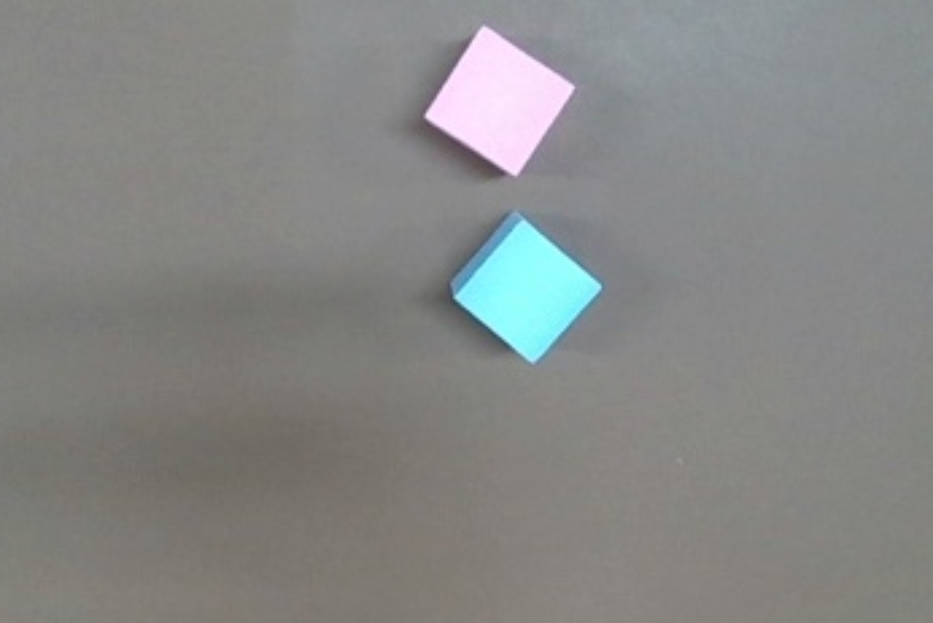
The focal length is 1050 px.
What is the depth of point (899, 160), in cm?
62.6
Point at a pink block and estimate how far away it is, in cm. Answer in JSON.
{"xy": [500, 98], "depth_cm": 57.7}
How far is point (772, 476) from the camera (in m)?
0.661
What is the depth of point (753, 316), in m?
0.645
